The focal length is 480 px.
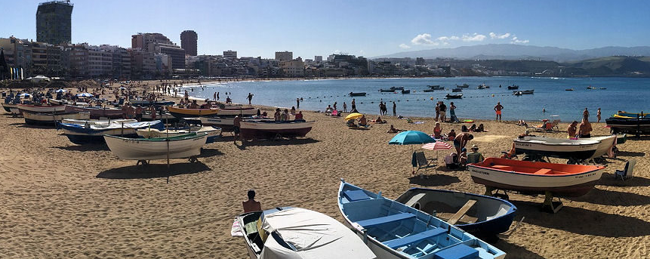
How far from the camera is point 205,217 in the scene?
401 inches

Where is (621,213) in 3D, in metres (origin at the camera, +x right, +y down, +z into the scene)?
(6.33, 1.79, 10.14)

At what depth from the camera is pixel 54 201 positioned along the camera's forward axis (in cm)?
1136

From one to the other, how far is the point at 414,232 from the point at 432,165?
733 centimetres

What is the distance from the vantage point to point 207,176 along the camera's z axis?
1438cm

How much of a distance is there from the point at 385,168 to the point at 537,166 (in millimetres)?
5124

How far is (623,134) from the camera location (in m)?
19.3

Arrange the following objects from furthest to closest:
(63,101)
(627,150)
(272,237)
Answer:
(63,101) > (627,150) > (272,237)

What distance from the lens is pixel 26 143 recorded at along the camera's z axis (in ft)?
68.7

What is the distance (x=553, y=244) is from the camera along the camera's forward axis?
8.47m

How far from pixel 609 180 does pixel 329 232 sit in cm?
1065

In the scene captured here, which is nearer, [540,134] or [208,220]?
[208,220]

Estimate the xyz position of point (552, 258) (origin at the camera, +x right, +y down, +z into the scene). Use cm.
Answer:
(376, 213, 787)

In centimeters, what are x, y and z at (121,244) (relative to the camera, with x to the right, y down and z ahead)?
(-359, 203, 863)

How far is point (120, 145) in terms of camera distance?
608 inches

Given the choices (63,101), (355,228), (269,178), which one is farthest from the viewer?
(63,101)

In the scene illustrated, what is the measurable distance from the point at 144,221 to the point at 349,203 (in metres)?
4.51

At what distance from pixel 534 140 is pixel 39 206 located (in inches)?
543

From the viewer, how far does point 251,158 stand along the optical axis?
17586 mm

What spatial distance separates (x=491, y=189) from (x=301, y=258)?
22.4ft

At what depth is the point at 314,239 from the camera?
5734mm

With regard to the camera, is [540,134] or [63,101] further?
[63,101]

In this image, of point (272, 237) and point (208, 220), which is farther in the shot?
point (208, 220)
